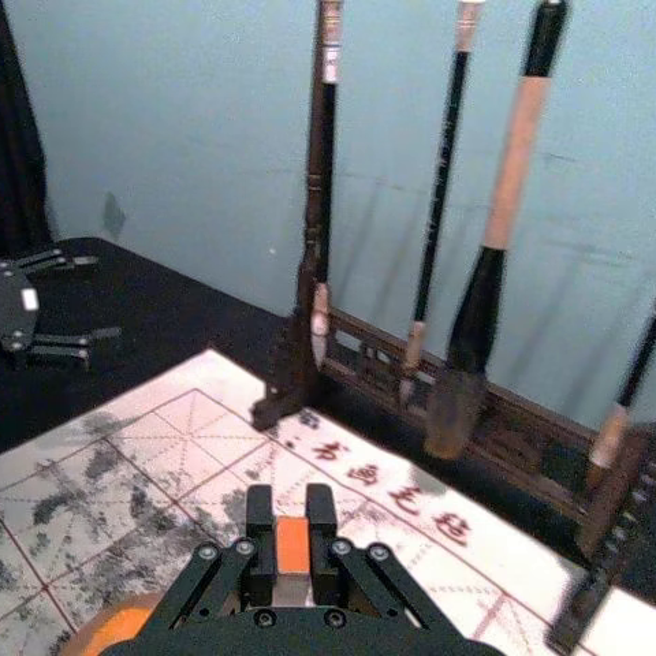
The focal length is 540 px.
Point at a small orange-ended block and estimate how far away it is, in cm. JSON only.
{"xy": [291, 529], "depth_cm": 14.3}
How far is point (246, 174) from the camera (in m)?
0.590
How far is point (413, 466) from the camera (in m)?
0.408
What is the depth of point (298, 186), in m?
0.544
